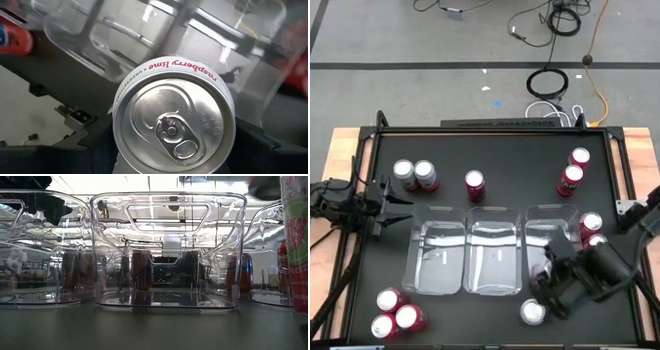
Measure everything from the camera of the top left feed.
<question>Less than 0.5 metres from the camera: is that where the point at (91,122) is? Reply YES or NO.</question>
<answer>YES</answer>
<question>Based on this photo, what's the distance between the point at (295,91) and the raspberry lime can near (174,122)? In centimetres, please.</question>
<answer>33.0 centimetres</answer>
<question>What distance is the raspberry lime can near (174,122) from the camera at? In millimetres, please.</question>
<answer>74 millimetres</answer>
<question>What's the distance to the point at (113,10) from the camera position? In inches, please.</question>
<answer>13.1 inches</answer>
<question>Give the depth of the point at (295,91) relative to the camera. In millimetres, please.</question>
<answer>287 millimetres</answer>
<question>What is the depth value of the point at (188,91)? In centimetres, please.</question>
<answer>7.3 centimetres</answer>
